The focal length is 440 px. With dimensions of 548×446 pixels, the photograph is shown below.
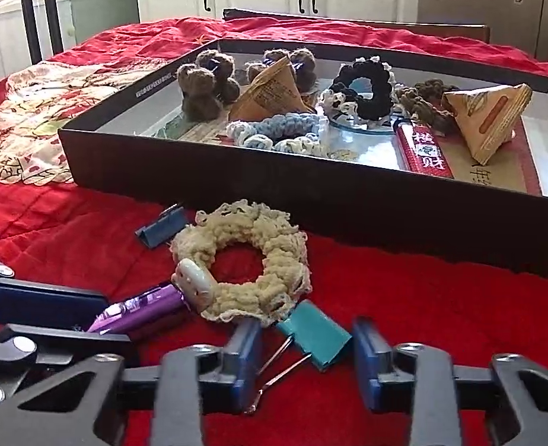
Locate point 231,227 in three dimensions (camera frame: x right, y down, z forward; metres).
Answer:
(-0.020, 0.002, 0.206)

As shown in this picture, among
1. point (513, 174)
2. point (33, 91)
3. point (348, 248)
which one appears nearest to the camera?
point (348, 248)

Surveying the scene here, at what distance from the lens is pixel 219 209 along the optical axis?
0.718ft

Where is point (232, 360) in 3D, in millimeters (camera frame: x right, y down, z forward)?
(-10, 31, 97)

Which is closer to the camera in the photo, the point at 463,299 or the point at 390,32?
the point at 463,299

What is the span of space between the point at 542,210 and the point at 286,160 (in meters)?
0.116

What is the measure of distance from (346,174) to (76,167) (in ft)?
0.567

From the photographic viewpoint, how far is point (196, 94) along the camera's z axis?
1.003ft

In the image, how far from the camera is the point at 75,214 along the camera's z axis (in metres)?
0.247

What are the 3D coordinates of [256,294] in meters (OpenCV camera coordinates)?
(-0.007, 0.028, 0.174)

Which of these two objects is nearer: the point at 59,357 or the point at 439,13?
the point at 59,357

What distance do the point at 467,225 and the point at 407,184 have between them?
0.033m

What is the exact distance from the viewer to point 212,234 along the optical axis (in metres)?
0.203

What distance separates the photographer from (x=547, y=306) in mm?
167

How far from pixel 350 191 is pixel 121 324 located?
0.113 m

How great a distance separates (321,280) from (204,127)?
0.169 m

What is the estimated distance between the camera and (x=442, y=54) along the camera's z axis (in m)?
0.475

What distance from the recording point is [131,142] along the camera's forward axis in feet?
0.752

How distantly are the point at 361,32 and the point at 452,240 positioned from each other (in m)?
0.427

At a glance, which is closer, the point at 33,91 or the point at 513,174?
the point at 513,174

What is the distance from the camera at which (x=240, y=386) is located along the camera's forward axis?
0.293ft

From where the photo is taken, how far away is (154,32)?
2.004ft

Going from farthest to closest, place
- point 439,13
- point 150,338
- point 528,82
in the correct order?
1. point 439,13
2. point 528,82
3. point 150,338
